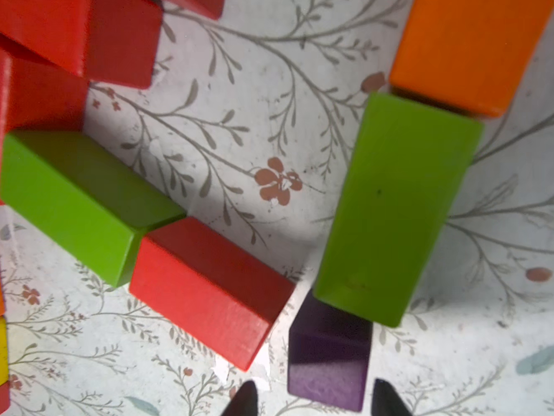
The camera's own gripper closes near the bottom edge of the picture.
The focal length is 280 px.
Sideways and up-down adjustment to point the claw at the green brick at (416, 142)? 25 millimetres to the right / 76 millimetres up.
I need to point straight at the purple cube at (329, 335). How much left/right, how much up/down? 3 millimetres to the right / 17 millimetres up.
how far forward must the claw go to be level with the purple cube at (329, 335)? 9 millimetres.
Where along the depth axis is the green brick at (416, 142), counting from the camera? 73 millimetres.
